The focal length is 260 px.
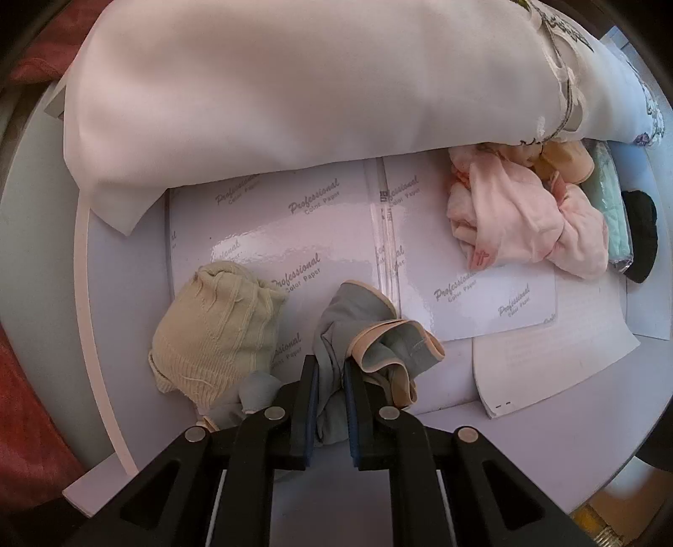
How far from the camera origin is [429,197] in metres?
0.177

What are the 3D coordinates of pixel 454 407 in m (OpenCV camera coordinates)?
(0.104, 0.102, 0.184)

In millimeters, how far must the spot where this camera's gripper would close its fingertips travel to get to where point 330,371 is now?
16

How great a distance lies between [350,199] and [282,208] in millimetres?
50

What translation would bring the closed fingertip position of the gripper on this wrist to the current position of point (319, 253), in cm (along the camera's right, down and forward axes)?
(-0.8, -5.9, 5.0)

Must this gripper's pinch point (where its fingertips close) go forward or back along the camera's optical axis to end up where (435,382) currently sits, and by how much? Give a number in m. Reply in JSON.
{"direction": "forward", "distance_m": 0.054}

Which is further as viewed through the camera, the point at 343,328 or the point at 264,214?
the point at 264,214

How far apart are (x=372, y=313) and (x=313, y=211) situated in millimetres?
85

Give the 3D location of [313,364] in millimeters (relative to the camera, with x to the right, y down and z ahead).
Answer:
(-8, 34, 109)

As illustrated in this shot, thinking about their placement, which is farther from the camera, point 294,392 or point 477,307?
point 477,307

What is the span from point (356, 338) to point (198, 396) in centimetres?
11.3

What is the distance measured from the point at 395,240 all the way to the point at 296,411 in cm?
13.8

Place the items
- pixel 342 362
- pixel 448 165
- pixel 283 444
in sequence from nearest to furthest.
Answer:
pixel 283 444
pixel 342 362
pixel 448 165

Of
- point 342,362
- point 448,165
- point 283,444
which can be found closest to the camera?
point 283,444

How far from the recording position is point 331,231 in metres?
0.180

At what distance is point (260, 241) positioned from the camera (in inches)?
7.12

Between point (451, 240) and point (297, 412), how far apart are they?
0.533 feet

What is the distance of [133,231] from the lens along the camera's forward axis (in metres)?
0.146

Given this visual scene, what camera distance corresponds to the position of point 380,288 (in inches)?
7.09

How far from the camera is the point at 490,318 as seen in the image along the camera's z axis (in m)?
0.178

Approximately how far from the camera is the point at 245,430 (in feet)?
0.216

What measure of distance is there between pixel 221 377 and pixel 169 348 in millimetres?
40

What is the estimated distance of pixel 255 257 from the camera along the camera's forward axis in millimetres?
181

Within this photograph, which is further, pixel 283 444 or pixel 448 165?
pixel 448 165

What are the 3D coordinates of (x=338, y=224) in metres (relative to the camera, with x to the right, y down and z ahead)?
(0.005, -0.044, 0.180)

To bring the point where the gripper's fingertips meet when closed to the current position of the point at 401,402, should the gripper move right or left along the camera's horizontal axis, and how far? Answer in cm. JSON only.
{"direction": "right", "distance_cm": 4.0}

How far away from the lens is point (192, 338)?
138 mm
